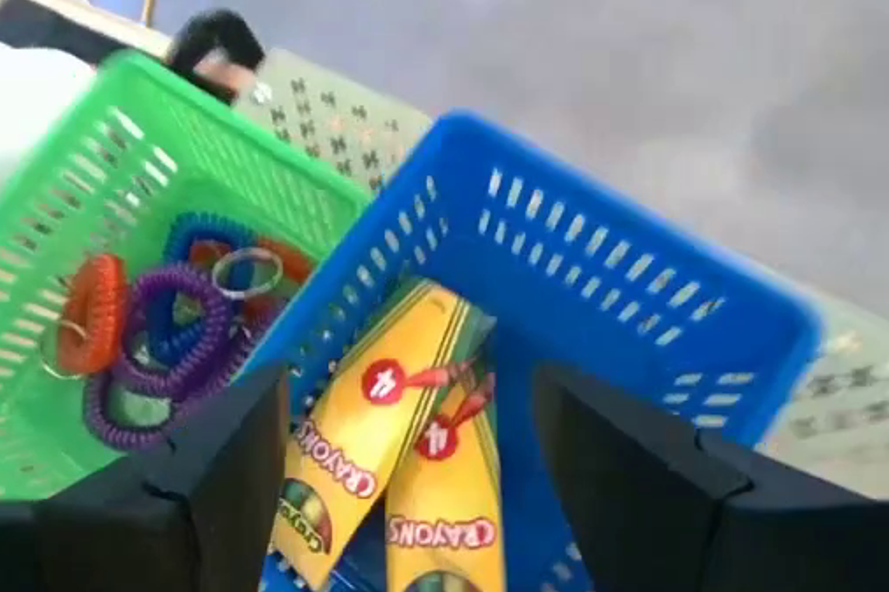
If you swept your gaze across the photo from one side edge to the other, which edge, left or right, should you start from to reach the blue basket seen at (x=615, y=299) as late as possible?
left
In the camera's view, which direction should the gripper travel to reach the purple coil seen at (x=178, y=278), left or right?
left
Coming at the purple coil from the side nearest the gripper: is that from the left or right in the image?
right
